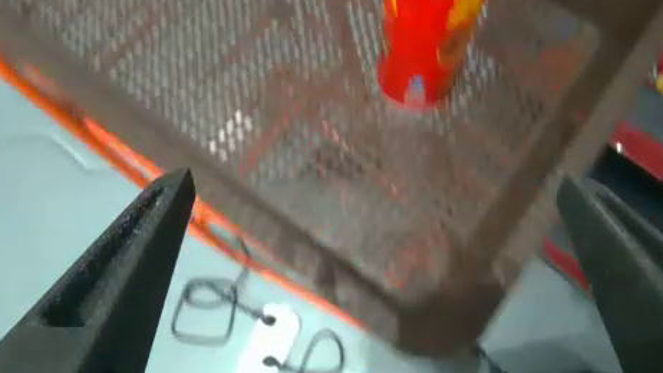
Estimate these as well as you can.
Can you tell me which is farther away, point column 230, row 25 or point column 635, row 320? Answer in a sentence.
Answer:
Point column 230, row 25 is the farther one.
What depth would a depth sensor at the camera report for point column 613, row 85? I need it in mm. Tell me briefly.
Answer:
Depth: 299 millimeters.
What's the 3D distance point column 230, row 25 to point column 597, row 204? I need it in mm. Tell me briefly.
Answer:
374 millimeters or so.
